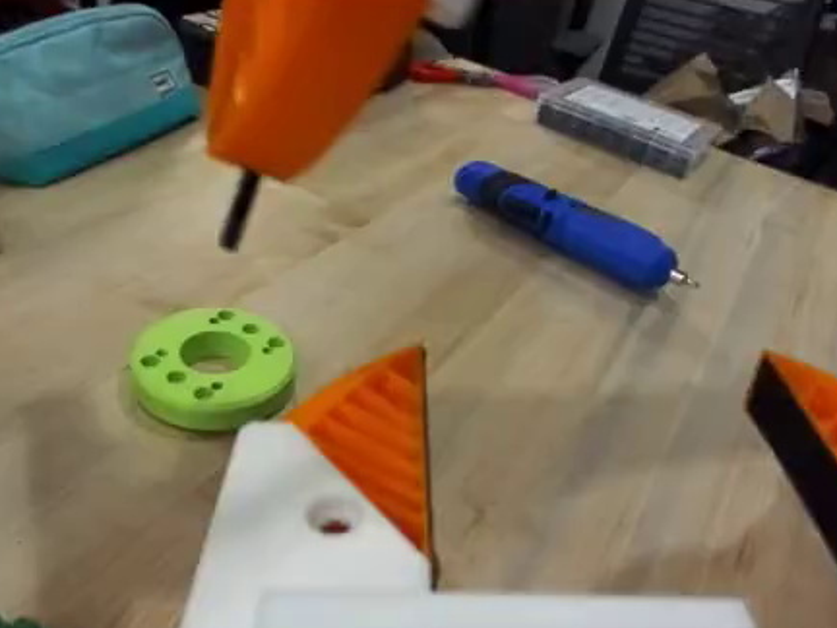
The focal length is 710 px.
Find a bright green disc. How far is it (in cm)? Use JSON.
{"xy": [214, 355], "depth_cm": 41.2}
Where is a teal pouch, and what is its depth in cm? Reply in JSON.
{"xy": [72, 88], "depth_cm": 54.4}
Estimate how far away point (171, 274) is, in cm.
47.5
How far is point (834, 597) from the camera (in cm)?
35.8
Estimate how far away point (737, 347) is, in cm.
52.9
